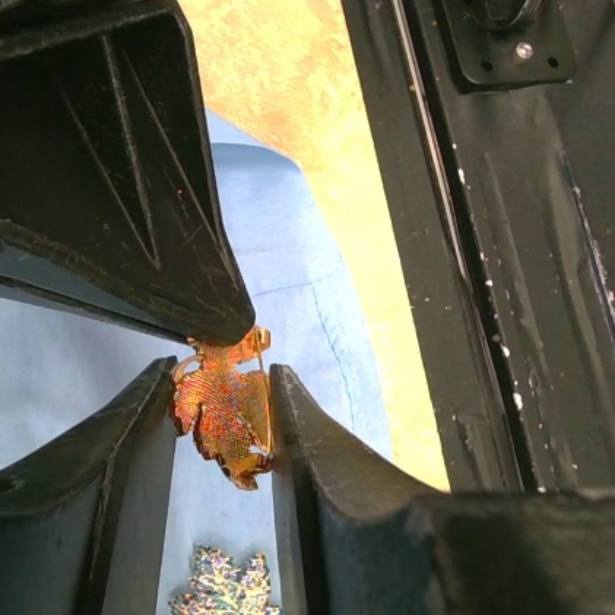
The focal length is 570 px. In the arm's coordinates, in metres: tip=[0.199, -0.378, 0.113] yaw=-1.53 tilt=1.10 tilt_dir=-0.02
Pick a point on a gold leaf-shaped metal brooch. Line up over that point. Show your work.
Gold leaf-shaped metal brooch: pixel (224, 415)
Going straight down, the gripper lands at: (223, 374)
Error right in the image: about 0.000 m
Error up in the image: about -0.010 m
Image right, in the arm's axes = (cos(yaw), sin(yaw)) = (cos(-1.53), sin(-1.53)) = (0.041, -0.999)
Image up, in the arm's axes = (-sin(yaw), cos(yaw)) = (0.999, 0.041)
Move = error right * image right + error up * image up = 0.000 * (0.041, -0.999) + (-0.010) * (0.999, 0.041) = (-0.010, 0.000) m
Goal = tip + move = (0.199, -0.378) + (-0.010, 0.000) = (0.189, -0.378) m
Length of the move = sqrt((-0.010)^2 + 0.000^2) = 0.010 m
Lined up before the move (within 0.02 m)? 0.010 < 0.02, so yes
